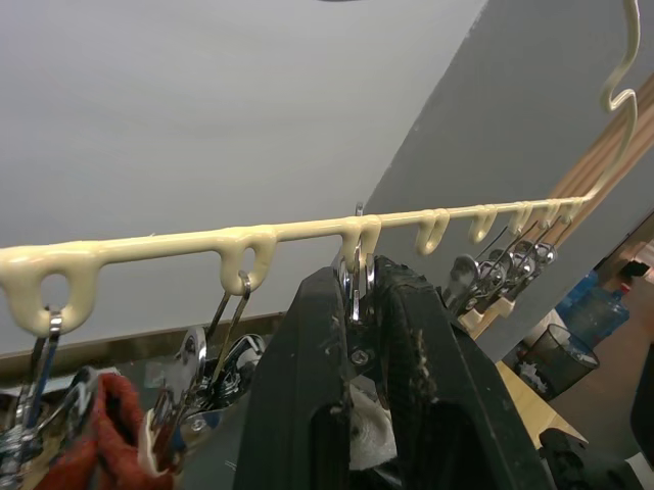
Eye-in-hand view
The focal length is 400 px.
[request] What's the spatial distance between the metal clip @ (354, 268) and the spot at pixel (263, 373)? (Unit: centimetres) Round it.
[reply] Roughly 4 centimetres.
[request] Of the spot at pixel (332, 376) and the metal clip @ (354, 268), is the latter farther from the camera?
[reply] Yes.
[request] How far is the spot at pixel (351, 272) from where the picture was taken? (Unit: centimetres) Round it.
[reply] Roughly 10 centimetres.
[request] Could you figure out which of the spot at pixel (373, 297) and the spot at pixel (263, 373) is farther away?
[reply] The spot at pixel (373, 297).
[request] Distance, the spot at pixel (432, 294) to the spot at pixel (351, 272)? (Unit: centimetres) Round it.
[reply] Roughly 3 centimetres.
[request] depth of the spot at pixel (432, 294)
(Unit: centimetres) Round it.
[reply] Roughly 8 centimetres.
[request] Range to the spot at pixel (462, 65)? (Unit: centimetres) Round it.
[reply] Roughly 93 centimetres.
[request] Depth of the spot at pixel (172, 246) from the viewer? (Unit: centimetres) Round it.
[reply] Roughly 9 centimetres.
